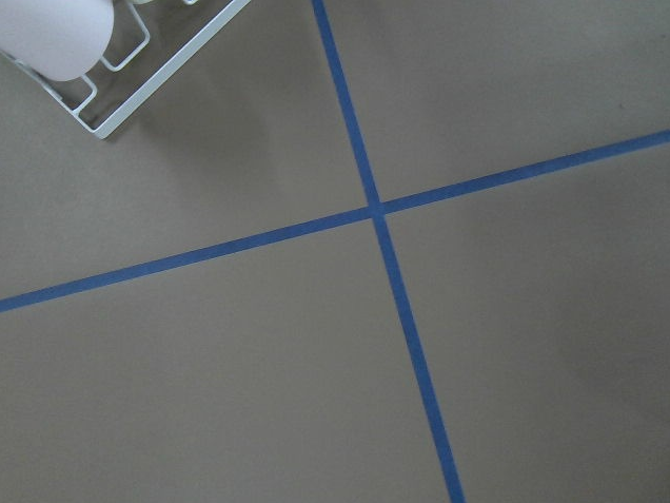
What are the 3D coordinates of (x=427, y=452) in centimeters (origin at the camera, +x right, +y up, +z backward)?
(6.5, -14.2, -34.4)

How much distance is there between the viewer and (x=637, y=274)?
13.95 inches

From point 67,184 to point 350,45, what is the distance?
0.861 feet

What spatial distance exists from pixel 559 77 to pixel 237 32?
0.269 m

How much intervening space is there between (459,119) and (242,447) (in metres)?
0.300

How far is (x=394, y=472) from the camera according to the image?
344mm

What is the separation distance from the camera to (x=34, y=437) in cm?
37.2

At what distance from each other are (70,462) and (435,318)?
0.294 metres

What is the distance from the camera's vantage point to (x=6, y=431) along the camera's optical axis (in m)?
0.374

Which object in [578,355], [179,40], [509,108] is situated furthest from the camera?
[179,40]

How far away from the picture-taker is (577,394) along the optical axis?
34.3cm

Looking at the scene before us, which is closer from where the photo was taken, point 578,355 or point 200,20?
point 578,355

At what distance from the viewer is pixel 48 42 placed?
1.015 feet

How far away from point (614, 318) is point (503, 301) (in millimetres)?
79

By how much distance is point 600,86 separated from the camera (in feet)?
1.261

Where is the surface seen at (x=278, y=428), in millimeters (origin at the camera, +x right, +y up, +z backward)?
(-41, -129, -357)

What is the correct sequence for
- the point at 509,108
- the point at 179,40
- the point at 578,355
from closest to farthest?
the point at 578,355 → the point at 509,108 → the point at 179,40

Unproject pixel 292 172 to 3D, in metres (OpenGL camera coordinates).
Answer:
(-0.034, 0.063, -0.393)

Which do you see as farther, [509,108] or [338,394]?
[509,108]

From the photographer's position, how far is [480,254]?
36.7cm

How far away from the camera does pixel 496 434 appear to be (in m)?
0.342

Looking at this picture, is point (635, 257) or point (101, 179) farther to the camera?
point (101, 179)

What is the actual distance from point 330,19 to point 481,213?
20.9cm
